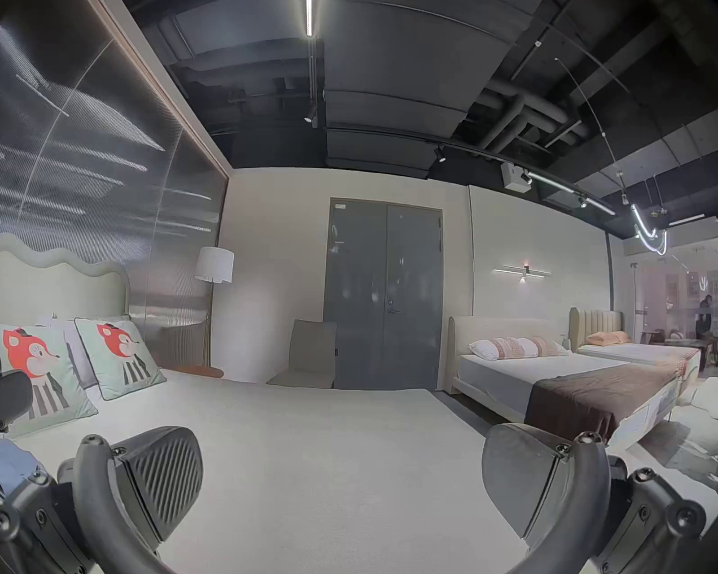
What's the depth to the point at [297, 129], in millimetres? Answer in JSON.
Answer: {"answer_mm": 3073}
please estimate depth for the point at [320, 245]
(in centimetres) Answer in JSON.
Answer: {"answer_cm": 296.2}
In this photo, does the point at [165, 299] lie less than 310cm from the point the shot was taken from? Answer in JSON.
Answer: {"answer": true}
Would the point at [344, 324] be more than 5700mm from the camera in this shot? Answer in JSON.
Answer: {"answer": false}
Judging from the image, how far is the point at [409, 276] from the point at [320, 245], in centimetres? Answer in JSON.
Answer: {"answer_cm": 112.3}
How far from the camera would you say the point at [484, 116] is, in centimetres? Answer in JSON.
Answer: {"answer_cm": 281.5}
